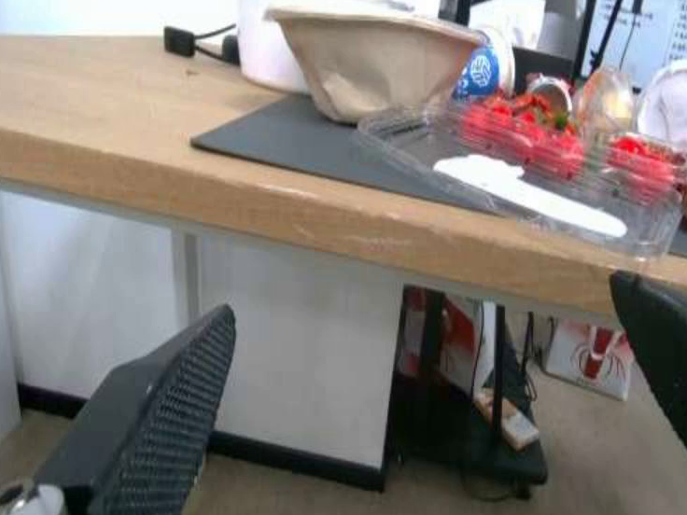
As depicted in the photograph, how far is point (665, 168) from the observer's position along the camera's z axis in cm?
29.2

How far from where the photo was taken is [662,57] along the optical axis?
2292 mm

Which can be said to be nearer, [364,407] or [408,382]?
[364,407]

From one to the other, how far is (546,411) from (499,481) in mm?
358

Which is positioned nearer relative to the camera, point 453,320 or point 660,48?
point 453,320

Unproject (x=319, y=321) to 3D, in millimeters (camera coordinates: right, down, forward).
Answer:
(-46, 106, 995)

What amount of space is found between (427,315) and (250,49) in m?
0.71

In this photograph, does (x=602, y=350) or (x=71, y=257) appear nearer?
(x=71, y=257)

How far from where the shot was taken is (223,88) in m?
0.47

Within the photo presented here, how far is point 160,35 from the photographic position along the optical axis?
810 millimetres

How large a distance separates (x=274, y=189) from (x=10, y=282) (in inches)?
43.33

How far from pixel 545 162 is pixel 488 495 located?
0.96 m

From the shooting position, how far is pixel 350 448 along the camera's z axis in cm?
107.5

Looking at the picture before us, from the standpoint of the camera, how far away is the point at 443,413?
3.980 ft

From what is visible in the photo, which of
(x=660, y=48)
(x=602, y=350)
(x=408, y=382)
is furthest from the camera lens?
(x=660, y=48)

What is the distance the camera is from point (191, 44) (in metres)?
0.64

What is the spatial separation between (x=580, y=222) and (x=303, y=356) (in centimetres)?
82.8

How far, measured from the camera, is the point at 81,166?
25.3 centimetres

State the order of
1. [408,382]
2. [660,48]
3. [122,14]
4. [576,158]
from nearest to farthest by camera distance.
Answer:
[576,158], [122,14], [408,382], [660,48]

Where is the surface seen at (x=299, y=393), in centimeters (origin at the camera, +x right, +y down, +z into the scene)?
(-9.6, 23.5, 105.2)

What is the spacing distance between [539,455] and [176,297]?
2.999 ft

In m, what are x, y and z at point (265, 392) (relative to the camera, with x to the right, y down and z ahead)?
(-0.174, 0.235, 1.066)

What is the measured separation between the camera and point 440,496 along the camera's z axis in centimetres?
109.7
